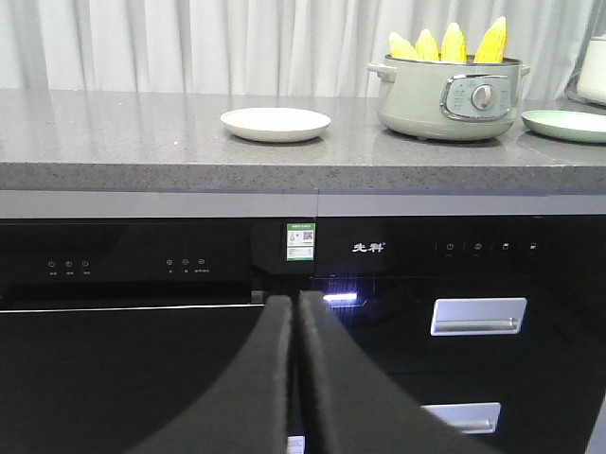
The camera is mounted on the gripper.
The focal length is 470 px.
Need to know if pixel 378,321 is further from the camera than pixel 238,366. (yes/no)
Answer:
Yes
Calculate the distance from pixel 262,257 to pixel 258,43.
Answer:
Close to 709 millimetres.
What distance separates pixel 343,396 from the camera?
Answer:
73 millimetres.
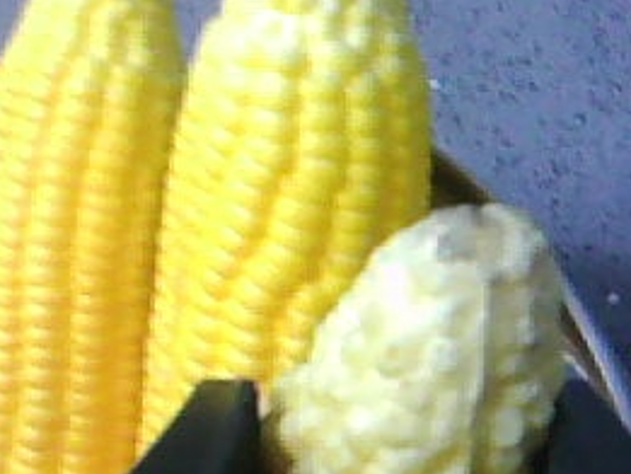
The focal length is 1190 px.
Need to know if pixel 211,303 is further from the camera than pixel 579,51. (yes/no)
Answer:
No
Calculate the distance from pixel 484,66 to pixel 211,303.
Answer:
Close to 239 millimetres.
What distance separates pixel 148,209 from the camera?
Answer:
223 millimetres.
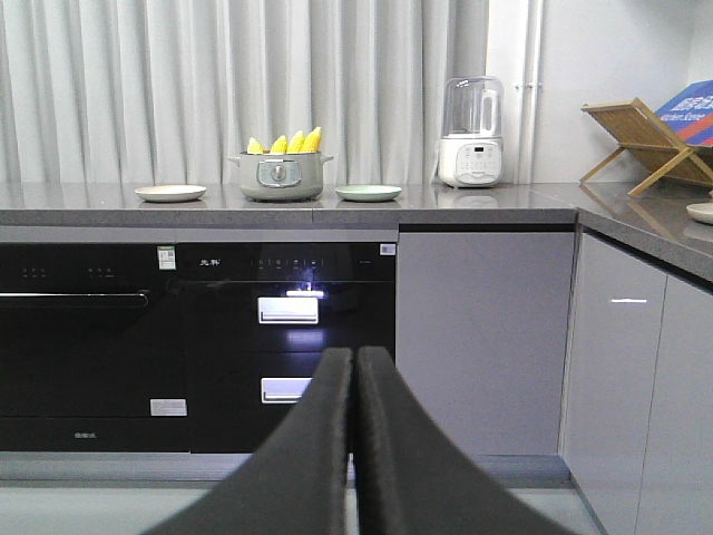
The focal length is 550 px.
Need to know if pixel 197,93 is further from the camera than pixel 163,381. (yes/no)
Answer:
Yes
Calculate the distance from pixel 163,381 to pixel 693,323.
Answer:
Close to 1306 millimetres.
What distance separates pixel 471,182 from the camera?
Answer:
1859 millimetres.
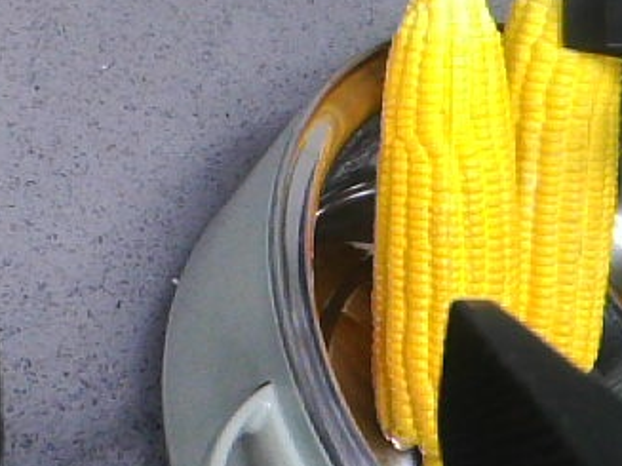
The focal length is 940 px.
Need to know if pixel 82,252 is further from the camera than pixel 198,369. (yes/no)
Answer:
Yes
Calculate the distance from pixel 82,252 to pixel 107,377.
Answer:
Close to 57 millimetres.
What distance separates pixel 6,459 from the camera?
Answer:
353 millimetres.
